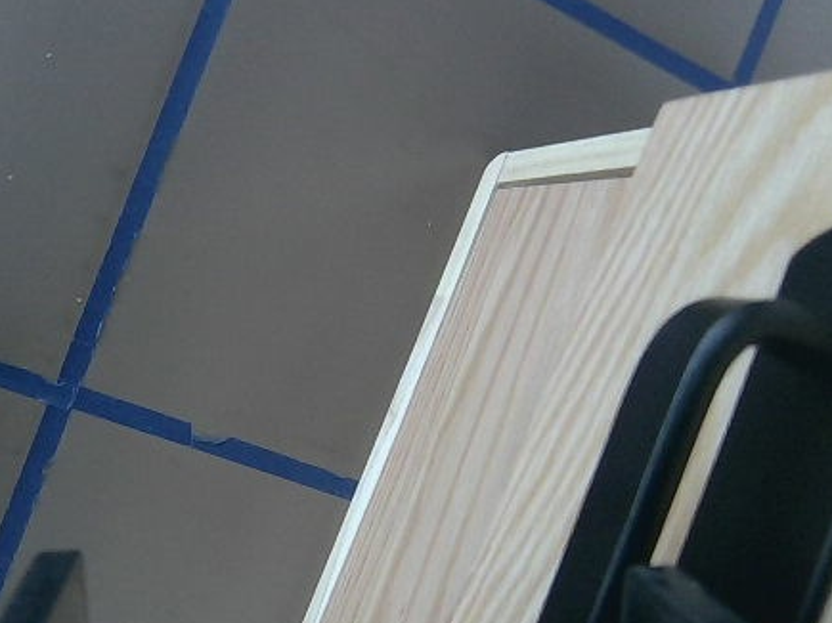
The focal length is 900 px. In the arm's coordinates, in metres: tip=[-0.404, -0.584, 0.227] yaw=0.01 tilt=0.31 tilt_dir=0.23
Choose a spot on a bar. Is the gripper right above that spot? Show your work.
Bar: pixel (662, 469)
Spot straight below the gripper: (169, 383)
Offset right in the image ≈ 0.038 m
Offset up in the image ≈ 0.025 m, ignoring height (the point only appears below the landing spot because of the viewpoint)
Image right, in the arm's axes = (cos(yaw), sin(yaw)) = (cos(0.01), sin(0.01)) = (1.000, 0.010)
Image up, in the arm's axes = (-sin(yaw), cos(yaw)) = (-0.010, 1.000)
Move = offset right × image right + offset up × image up = 0.038 × (1.000, 0.010) + 0.025 × (-0.010, 1.000) = (0.038, 0.025) m
New position = tip + move = (-0.404, -0.584) + (0.038, 0.025) = (-0.366, -0.559) m
Length of the move = √(0.038² + 0.025²) = 0.045 m
Lined up (within 0.02 m)? 0.045 ≥ 0.02, so no
